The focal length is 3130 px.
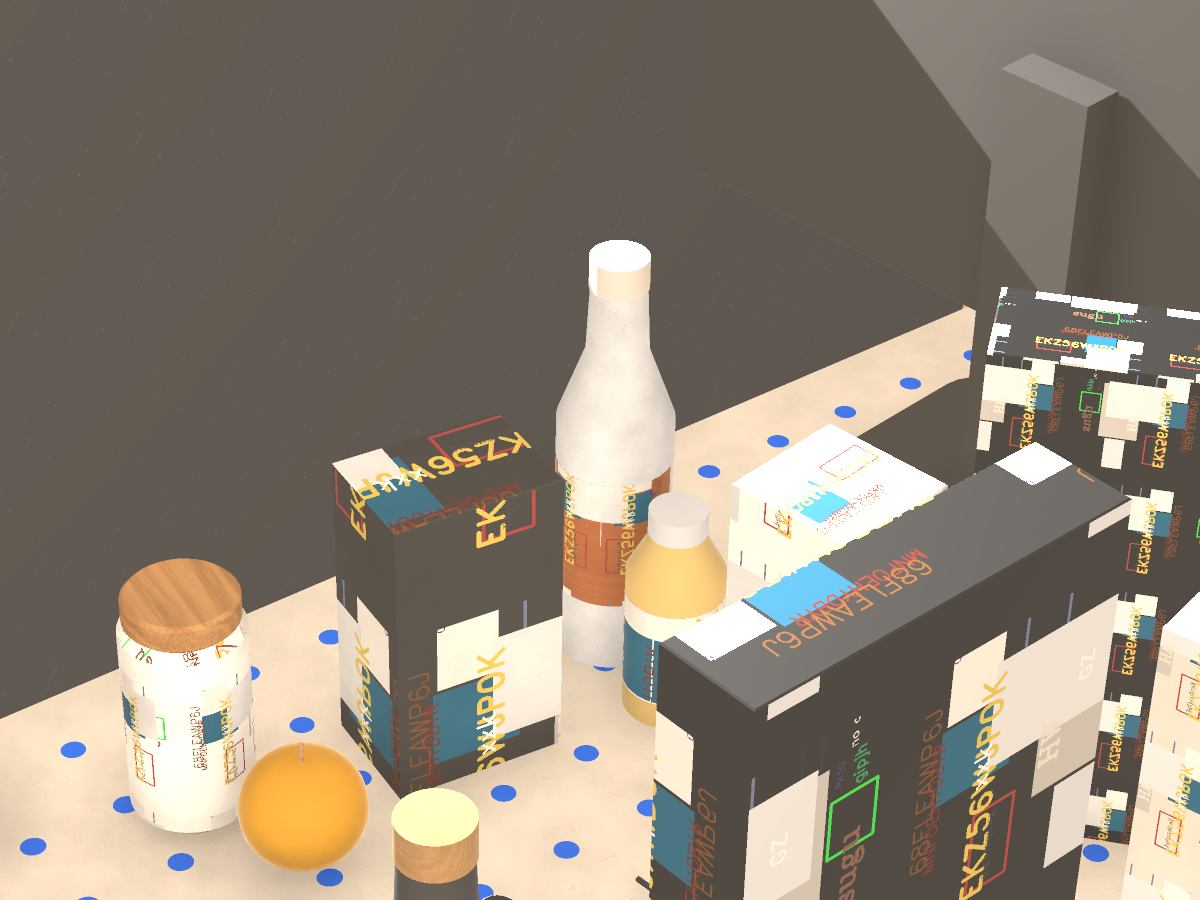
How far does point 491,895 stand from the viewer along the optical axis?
57.74 inches

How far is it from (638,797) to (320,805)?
0.559 feet

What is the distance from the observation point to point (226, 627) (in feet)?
4.75

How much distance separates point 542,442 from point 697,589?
0.48 m

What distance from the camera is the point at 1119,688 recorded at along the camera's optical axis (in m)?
1.46

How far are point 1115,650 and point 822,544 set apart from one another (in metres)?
0.16

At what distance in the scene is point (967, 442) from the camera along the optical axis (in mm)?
1704

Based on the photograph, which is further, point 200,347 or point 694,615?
point 200,347

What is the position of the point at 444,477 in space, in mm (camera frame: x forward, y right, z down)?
(1477, -73, 13)

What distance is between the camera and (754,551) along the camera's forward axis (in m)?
1.44

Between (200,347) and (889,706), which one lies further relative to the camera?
(200,347)

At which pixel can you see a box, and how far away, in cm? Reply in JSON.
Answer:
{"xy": [449, 602], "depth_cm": 148.1}

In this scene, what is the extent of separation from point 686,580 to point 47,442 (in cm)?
41.8

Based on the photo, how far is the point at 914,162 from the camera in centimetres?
168.5

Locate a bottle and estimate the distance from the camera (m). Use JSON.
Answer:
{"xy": [667, 592], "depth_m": 1.534}

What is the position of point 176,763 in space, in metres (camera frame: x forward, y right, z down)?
(1.477, -0.200, 0.148)

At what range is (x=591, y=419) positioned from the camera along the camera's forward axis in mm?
1541

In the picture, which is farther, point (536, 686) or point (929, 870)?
point (536, 686)

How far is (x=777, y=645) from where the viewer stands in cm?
115.3
